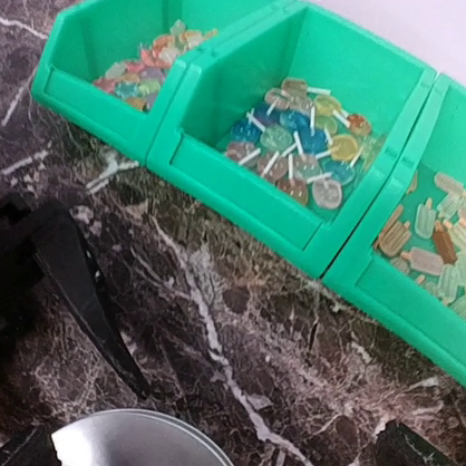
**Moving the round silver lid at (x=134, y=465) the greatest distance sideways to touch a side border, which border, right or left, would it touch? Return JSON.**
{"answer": "right"}

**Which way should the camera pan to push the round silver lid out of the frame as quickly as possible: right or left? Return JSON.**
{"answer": "right"}

